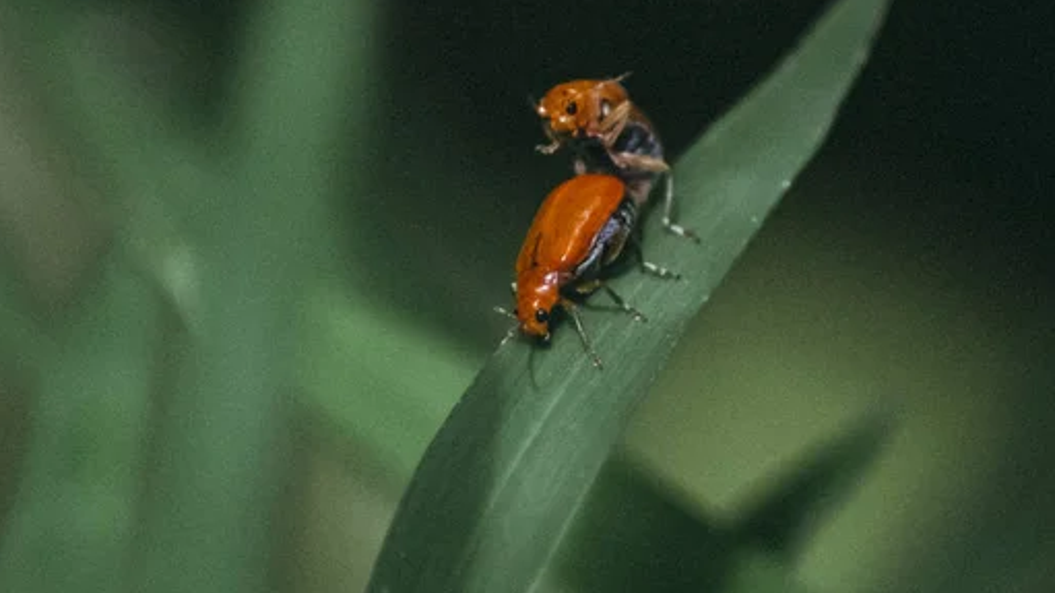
> Say the depth of the mating insect pair at (589, 205). No need to be exact.
I'd estimate 7 cm.
> what depth is the insect at (574, 255) at
No need to be exact.
Approximately 7 cm.
> Please tell me the depth of point (327, 571) as seen from the camera. No need to be exact.
The camera is 9 cm from point (327, 571).
> Along the viewing direction, how far away is point (663, 13)? No need to be exact.
Point (663, 13) sits about 10 cm away.
> What's the spatial distance between point (327, 571) and point (504, 513)? No need to be exact.
Estimated: 3 cm.
> What's the distance from my viewpoint to point (504, 513)? No need to be exact.
Depth: 6 cm.
> How far are point (663, 13) and the insect at (574, 255) from each other? No need to be exact.
My estimate is 3 cm.
